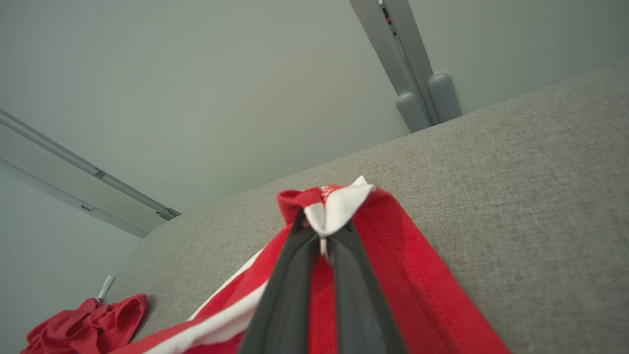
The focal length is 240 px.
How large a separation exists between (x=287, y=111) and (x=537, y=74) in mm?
436

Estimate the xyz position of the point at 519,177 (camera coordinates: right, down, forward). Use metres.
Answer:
(0.102, 0.001, 0.117)

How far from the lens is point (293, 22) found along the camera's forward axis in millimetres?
365

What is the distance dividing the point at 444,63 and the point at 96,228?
993mm

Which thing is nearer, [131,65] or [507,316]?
[507,316]

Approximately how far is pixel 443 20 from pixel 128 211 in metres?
0.993

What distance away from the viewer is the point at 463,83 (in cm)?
40.7

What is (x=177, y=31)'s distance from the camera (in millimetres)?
390

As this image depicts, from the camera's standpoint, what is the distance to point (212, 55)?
1.374 ft

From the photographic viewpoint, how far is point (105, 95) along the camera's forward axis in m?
0.506

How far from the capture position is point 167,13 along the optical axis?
0.369 meters

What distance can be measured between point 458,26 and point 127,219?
101.3cm

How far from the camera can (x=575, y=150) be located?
0.106 m

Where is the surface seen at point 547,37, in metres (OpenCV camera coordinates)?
(0.338, -0.201, 0.332)

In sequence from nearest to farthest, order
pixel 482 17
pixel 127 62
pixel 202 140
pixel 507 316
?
1. pixel 507 316
2. pixel 482 17
3. pixel 127 62
4. pixel 202 140

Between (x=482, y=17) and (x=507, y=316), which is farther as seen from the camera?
(x=482, y=17)

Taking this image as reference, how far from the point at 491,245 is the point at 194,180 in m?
0.752

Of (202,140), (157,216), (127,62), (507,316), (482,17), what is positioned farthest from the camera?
(157,216)

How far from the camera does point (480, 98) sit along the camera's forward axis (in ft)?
1.393

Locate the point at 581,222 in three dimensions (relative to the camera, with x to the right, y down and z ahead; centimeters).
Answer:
(10.5, 1.9, 9.0)

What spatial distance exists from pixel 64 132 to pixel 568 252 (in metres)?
0.937

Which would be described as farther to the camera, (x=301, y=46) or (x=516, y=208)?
(x=301, y=46)

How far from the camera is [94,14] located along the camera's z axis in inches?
15.15
